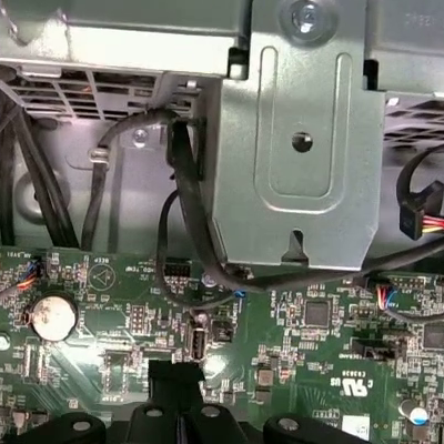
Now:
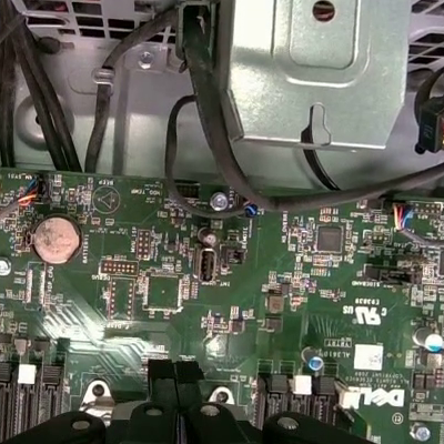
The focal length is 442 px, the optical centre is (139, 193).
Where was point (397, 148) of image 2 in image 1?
[383, 221]
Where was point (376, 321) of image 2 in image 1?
[363, 392]
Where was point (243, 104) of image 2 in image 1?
[227, 231]
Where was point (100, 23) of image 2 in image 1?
[95, 112]
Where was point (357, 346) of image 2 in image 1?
[345, 417]
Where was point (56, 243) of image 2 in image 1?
[53, 321]
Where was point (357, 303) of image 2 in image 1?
[344, 375]
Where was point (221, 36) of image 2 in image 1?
[208, 155]
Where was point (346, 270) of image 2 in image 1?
[333, 343]
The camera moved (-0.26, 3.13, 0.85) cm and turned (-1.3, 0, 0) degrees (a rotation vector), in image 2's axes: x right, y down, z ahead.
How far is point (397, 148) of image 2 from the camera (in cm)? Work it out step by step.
Match in image 1: (383, 221)
Lens distortion: small
Without the rotation = (383, 221) rotated by (1.3, 0, 0) degrees = (383, 211)
Shift in y = 211 − 148 = 63 px
Pixels from centre = 211 − 193 = 18 px
Depth = (focal length × move down − pixels from centre × move ahead) ÷ shift = (442 × 3.13 − 18 × 0.85) ÷ 63 = (1383.46 − 15.3) ÷ 63 = 1368.16 ÷ 63 = 21.7 cm
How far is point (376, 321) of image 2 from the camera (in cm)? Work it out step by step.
Match in image 1: (363, 392)
Lens distortion: small
Without the rotation = (363, 392) rotated by (1.3, 0, 0) degrees = (361, 380)
Shift in y = 380 − 321 = 59 px
Pixels from centre = 380 − 193 = 187 px
Depth = (focal length × move down − pixels from centre × move ahead) ÷ shift = (442 × 3.13 − 187 × 0.85) ÷ 59 = (1383.46 − 158.95) ÷ 59 = 1224.51 ÷ 59 = 20.8 cm
